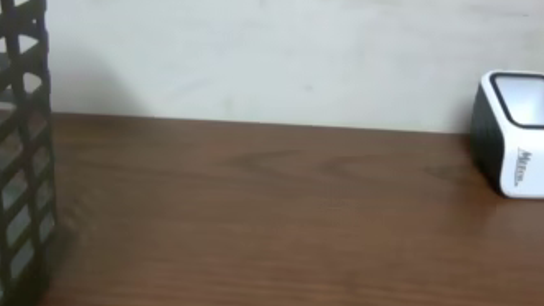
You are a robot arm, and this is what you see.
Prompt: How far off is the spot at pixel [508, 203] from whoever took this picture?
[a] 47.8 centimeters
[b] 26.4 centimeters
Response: [a]

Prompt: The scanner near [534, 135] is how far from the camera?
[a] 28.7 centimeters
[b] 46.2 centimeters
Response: [b]

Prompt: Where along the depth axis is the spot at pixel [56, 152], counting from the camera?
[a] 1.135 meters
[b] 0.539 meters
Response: [b]

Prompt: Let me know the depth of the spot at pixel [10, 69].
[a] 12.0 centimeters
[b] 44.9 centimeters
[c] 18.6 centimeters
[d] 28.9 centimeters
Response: [d]

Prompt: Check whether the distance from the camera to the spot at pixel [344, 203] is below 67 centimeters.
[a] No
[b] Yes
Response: [b]

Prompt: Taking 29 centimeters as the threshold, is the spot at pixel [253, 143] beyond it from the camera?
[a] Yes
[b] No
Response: [a]

